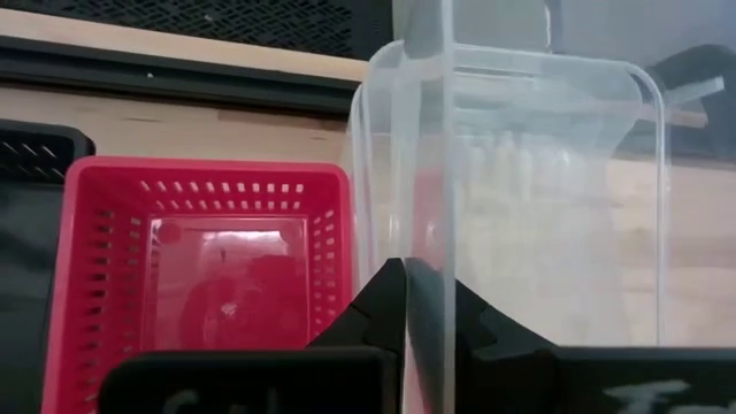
<question>Give me the range from the camera to the surface at column 319, row 182. In centimeters, please. Use a full sentence.</question>
<answer>In this image, the depth of the surface at column 319, row 182 is roughly 18.0 cm.</answer>
<question>What's the depth to the surface at column 668, row 188 in centimeters? Use a full sentence.</question>
<answer>The z-distance from the camera to the surface at column 668, row 188 is 30.9 cm.</answer>
<question>Which one is less deep in the scene, the surface at column 437, row 281 or the surface at column 202, row 194? Use a full sentence.</question>
<answer>The surface at column 437, row 281 and the surface at column 202, row 194 differ in depth, and the closer of them is the surface at column 437, row 281.</answer>
<question>Checking: how far is the surface at column 12, row 230 from my camera right now in centimeters? Use a full sentence.</question>
<answer>The camera sees the surface at column 12, row 230 at a depth of 18.9 cm.</answer>
<question>Which object, the surface at column 66, row 48 or the surface at column 101, row 288, has more distance to the camera? Use a full sentence.</question>
<answer>Of the surface at column 66, row 48 and the surface at column 101, row 288, the more distant from the viewpoint is the surface at column 66, row 48.</answer>
<question>distance from the surface at column 202, row 194 to the surface at column 437, row 281 in centimeters? Use a full sentence.</question>
<answer>From the surface at column 202, row 194 to the surface at column 437, row 281 it is 14.7 cm.</answer>
